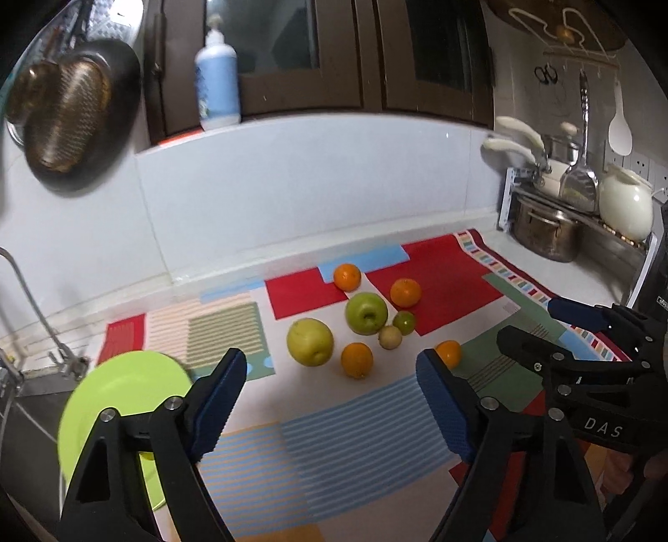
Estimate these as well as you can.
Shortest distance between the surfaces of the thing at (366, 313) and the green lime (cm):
0.9
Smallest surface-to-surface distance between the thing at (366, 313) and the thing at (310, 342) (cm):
3.5
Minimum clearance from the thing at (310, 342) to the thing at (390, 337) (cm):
5.2
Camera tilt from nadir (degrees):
58
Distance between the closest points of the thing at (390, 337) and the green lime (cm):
1.2
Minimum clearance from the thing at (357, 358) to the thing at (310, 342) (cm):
1.1
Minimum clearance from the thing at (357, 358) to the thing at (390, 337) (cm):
2.6
